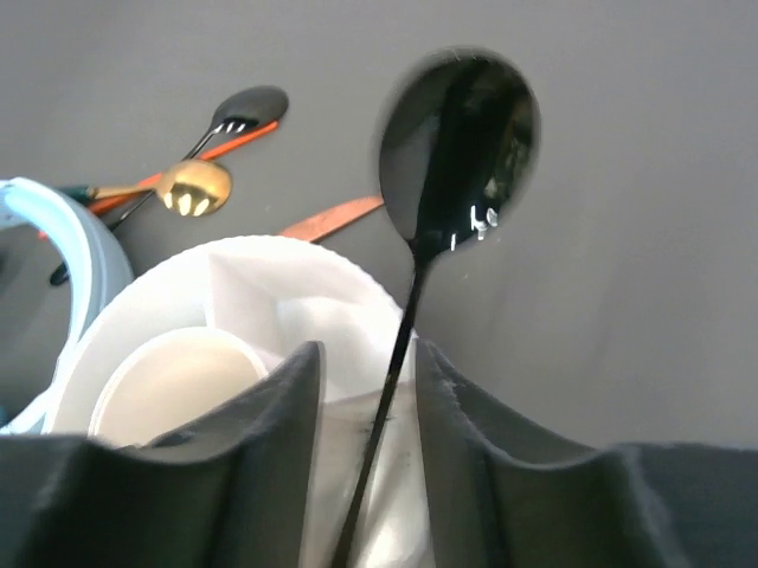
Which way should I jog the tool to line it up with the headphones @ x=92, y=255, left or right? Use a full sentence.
To grasp the headphones @ x=92, y=255, the jaws have to slide left.
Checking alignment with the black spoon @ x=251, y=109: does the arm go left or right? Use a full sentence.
To line up with the black spoon @ x=251, y=109, the gripper must shift left.
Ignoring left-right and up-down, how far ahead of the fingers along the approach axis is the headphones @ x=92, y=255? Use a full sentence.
The forward offset of the headphones @ x=92, y=255 from the gripper's fingertips along the approach axis is 10.1 centimetres.
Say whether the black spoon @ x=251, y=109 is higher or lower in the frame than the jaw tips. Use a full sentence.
The black spoon @ x=251, y=109 is higher in the frame.
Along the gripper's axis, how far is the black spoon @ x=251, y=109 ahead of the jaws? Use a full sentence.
Measured along the approach axis, the fingertips are short of the black spoon @ x=251, y=109 by 22.2 centimetres.
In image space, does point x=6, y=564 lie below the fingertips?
Yes.
